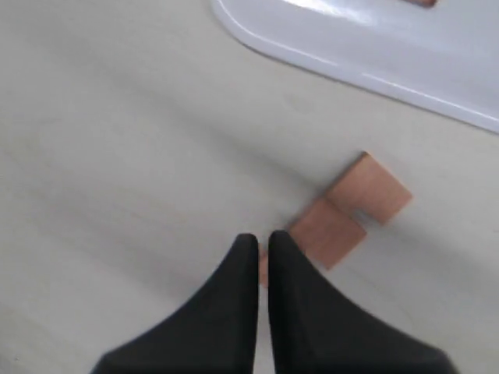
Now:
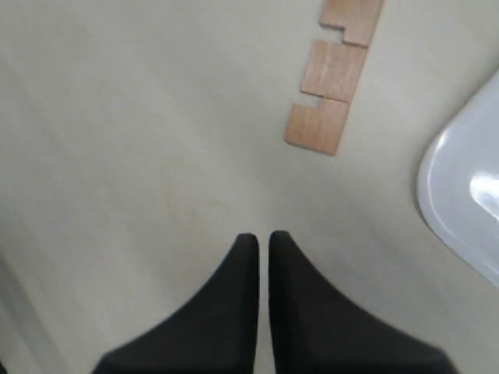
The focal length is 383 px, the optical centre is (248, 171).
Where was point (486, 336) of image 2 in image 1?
[337, 131]
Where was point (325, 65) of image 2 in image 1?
out of view
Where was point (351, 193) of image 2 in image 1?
[167, 46]
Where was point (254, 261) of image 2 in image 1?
on the gripper
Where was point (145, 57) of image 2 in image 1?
out of view
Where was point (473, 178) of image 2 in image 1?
out of view
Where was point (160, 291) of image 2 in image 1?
[34, 235]
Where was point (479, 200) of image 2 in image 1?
out of view
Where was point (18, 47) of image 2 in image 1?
out of view
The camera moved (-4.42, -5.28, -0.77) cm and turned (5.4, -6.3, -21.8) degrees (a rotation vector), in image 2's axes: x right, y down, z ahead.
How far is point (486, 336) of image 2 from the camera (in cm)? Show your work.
In image 1: (337, 131)
Lens distortion: small
With the camera's turn undone = (337, 131) rotated by (-5.4, 6.3, 21.8) degrees = (384, 211)
Shift in y = 211 − 336 = -125 px
Pixels from centre = 211 − 171 = 40 px
Depth = (focal length × move down − pixels from centre × move ahead) ÷ shift = (383 × (-5.28) − 40 × (-0.77)) ÷ (-125) = (-2022.24 − (-30.8)) ÷ (-125) = -1991.44 ÷ (-125) = 15.9 cm
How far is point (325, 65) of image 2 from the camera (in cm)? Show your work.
In image 1: out of view, so can't triangulate
Depth ≈ 17.9 cm
